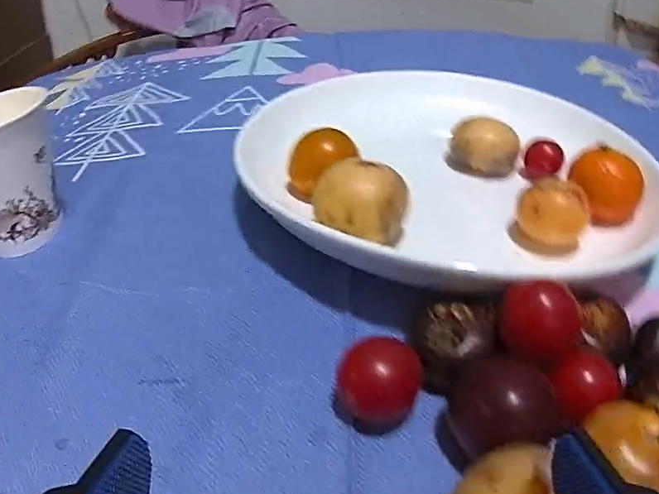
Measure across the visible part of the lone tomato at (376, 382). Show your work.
Physical size ≈ 2.9 cm
Edges: (335, 378), (421, 388)
Apparent size = √((421 − 335)² + (388 − 378)²) = 87 px
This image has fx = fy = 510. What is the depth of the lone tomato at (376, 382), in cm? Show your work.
Distance from the camera = focal length × physical size / apparent size = 510 × 2.9 / 87 = 17.0 cm
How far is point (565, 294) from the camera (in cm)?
16.9
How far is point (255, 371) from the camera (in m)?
0.197
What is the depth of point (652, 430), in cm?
13.8
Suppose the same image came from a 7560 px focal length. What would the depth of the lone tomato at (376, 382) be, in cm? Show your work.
Distance from the camera = focal length × physical size / apparent size = 7560 × 2.9 / 87 = 252.0 cm
